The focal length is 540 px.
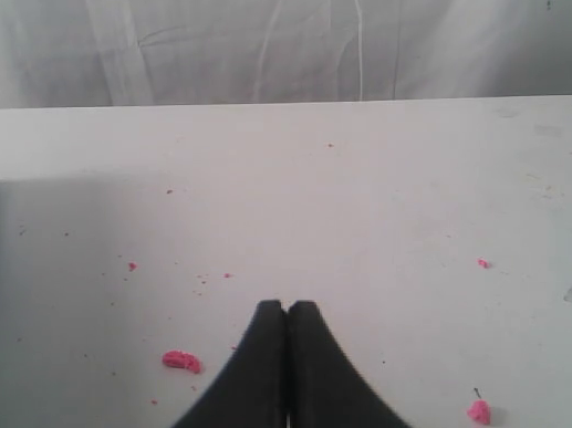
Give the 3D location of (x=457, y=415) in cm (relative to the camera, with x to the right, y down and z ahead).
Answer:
(9.5, 11.2, 31.0)

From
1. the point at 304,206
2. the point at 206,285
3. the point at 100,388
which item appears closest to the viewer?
the point at 100,388

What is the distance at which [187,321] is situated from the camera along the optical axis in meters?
0.375

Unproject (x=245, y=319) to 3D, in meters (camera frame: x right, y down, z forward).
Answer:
(-0.028, 0.072, 0.376)

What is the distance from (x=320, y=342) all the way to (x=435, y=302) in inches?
12.10

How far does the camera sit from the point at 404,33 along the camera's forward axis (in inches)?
28.97

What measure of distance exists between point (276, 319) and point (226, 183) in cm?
43.6

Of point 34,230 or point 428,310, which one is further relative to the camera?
point 34,230

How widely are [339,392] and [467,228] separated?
0.406 metres

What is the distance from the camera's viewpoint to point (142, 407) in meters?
0.319

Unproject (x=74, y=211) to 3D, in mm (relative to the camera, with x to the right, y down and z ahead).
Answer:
(-193, -2, 497)

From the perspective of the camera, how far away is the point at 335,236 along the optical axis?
1.494ft

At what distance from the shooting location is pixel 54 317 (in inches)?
15.00

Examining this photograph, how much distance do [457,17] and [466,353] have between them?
0.527 metres

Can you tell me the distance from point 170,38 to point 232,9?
3.78 inches

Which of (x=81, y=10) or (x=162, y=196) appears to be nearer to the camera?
(x=162, y=196)

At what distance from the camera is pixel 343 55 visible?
75.4 centimetres

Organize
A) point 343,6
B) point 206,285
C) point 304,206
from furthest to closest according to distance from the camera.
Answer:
1. point 343,6
2. point 304,206
3. point 206,285

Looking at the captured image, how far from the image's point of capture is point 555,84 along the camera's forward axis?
2.522 ft

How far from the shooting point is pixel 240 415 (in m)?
0.075

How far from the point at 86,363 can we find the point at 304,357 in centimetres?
29.5

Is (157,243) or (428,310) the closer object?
(428,310)

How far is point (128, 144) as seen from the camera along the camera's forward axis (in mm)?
617
